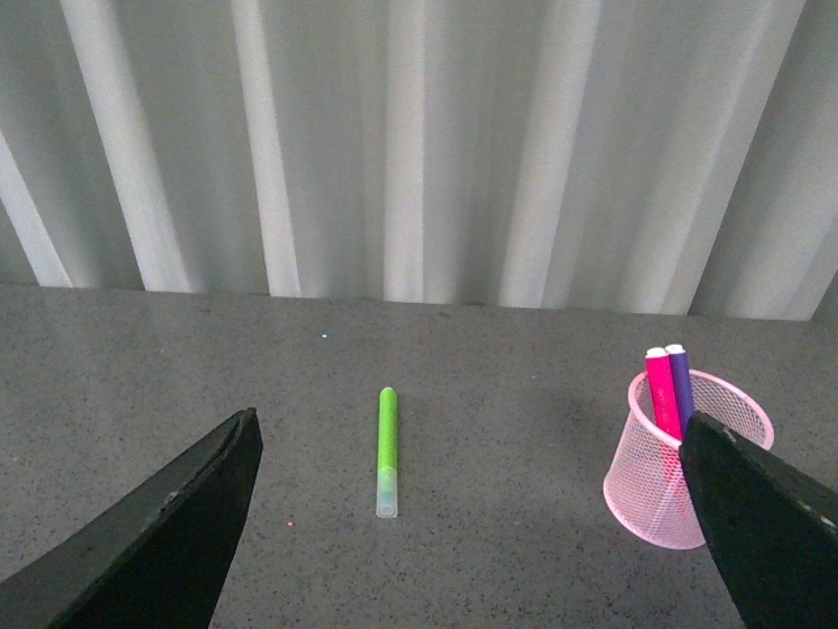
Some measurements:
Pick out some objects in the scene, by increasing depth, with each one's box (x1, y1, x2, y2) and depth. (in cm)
purple marker: [665, 345, 695, 435]; 34.5 cm
pink marker: [646, 347, 682, 440]; 34.9 cm
pink mesh pen holder: [604, 370, 774, 549]; 36.0 cm
green marker: [376, 387, 398, 518]; 38.7 cm

